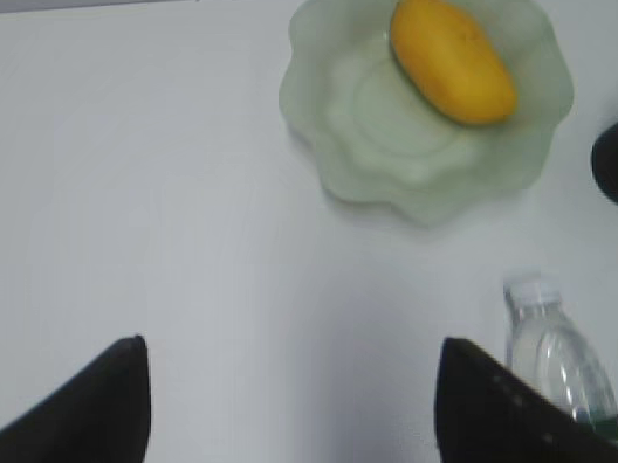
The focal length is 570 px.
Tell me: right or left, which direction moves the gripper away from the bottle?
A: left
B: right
A: left
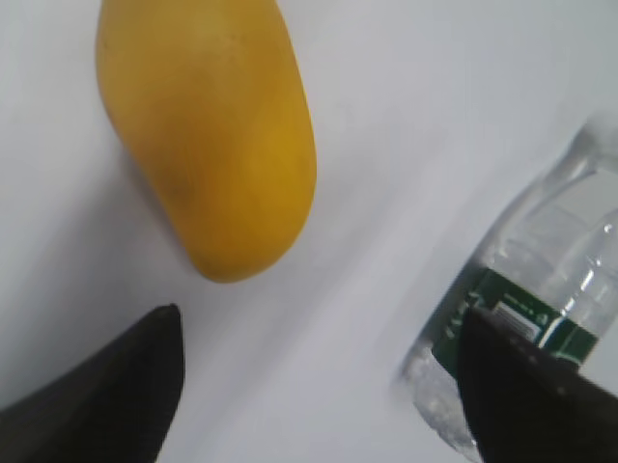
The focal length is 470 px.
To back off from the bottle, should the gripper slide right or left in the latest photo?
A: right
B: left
B: left
